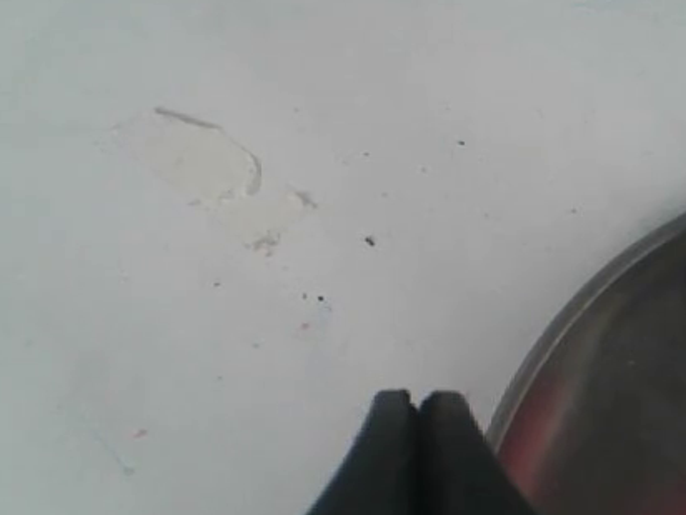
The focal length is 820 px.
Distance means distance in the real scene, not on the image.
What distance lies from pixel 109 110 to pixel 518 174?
11.6 cm

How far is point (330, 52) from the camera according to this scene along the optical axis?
242 mm

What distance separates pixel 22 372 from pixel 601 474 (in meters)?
0.142

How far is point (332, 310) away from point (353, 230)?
0.077 ft

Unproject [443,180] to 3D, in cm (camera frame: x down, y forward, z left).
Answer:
(-2.2, 23.3, -2.9)

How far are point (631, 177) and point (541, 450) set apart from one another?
9.0cm

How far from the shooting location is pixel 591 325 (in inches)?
8.09

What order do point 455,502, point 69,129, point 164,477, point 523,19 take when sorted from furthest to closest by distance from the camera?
1. point 523,19
2. point 69,129
3. point 164,477
4. point 455,502

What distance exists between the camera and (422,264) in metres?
0.224

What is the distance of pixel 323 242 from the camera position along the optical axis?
0.222m

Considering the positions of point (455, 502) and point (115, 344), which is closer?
point (455, 502)

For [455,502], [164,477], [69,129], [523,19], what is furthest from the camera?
[523,19]

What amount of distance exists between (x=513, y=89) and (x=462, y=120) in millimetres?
21

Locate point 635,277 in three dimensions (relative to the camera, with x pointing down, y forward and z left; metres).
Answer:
(0.005, 0.210, -0.077)

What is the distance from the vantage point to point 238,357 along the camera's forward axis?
0.210 metres

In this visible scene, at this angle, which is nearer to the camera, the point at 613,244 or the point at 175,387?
the point at 175,387

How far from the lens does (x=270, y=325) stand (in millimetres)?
213

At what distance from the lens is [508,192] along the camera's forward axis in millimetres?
234

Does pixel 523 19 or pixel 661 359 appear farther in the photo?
pixel 523 19

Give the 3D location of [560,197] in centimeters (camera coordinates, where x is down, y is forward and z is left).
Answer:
(-1.7, 23.4, -6.3)

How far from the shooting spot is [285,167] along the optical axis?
0.748 ft

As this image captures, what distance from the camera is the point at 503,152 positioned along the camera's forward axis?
23.8 centimetres

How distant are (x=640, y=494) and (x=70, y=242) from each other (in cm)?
15.6
